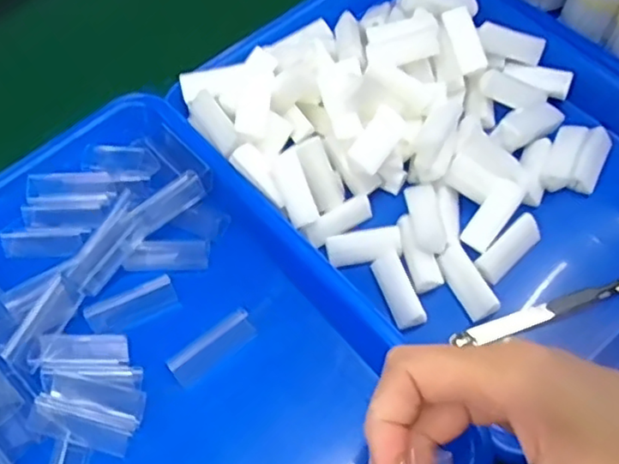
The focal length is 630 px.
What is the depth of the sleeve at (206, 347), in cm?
37.2
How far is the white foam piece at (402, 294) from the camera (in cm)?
38.0
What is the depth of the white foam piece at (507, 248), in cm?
39.2
